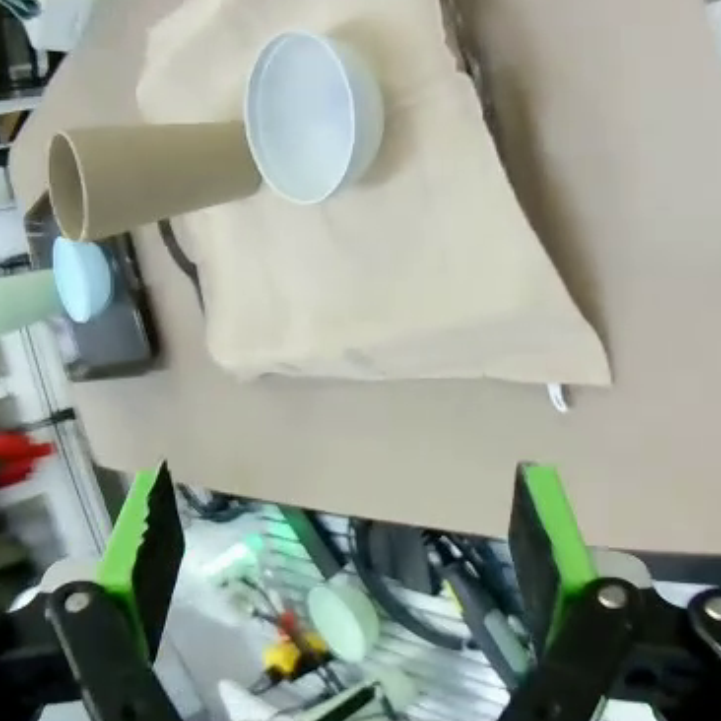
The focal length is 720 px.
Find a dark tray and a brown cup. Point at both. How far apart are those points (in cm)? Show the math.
Dark tray: pixel (117, 345), depth ≈ 95.8 cm
Brown cup: pixel (117, 178), depth ≈ 48.9 cm
Offset across the image ≈ 20.9 cm
Depth offset = 95.8 − 48.9 = 46.9 cm
Distance = √(offset across the image² + depth offset²) = √(20.9² + 46.9²) = 51.3 cm
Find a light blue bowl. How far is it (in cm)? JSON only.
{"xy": [81, 268], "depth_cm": 85.6}
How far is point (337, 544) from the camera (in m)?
0.94
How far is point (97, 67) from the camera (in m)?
0.82
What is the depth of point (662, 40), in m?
0.31
